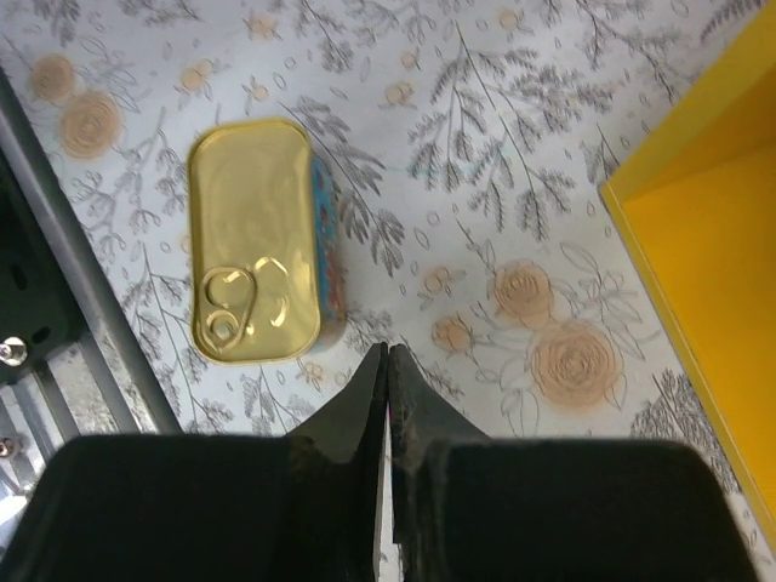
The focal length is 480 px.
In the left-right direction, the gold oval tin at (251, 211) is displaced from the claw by 57 millimeters to the left.
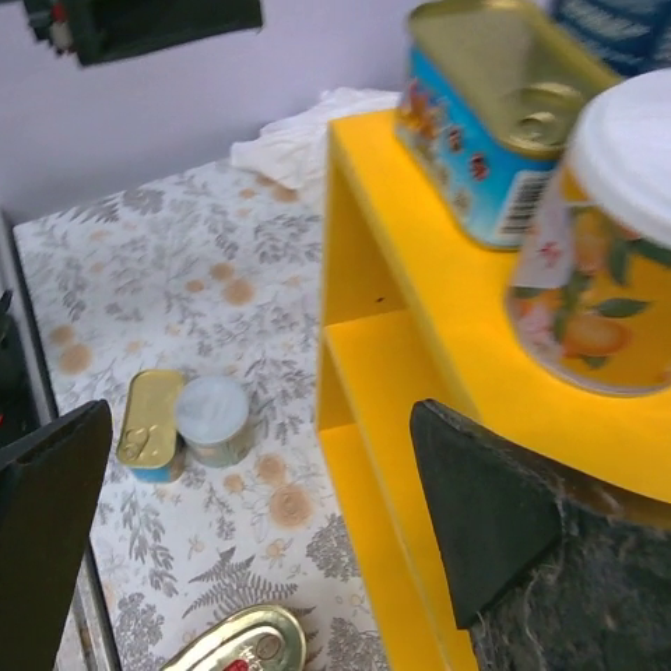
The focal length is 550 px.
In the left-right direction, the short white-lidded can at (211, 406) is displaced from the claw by 48 millimeters to the left.
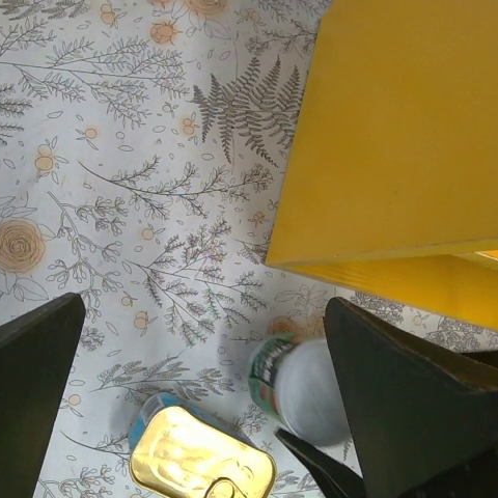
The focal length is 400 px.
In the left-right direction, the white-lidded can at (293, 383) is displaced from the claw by 56 millimeters to the right.
